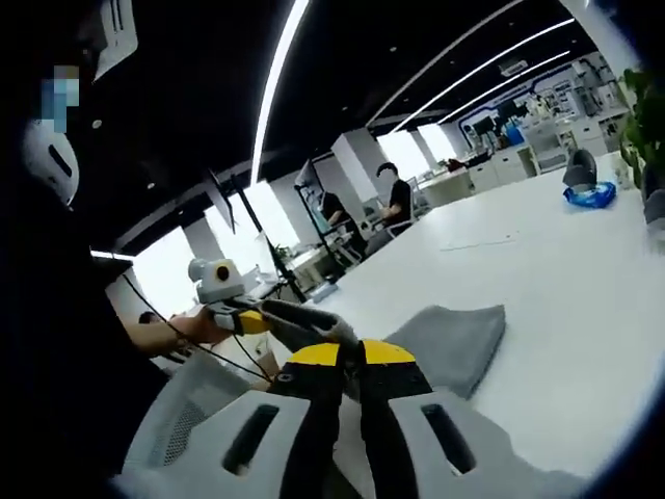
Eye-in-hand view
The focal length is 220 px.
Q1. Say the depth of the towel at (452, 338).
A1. 0.3 metres

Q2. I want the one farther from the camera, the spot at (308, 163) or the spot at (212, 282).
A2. the spot at (308, 163)

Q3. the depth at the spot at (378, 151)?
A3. 4.7 metres

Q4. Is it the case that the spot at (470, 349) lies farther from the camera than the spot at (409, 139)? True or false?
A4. false

